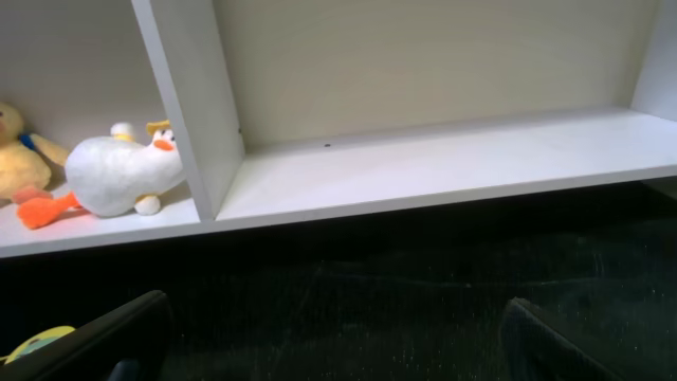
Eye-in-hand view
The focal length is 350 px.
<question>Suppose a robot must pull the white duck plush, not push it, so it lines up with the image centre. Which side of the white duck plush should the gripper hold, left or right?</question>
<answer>right</answer>
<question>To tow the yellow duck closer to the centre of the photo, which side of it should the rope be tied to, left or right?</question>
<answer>right</answer>
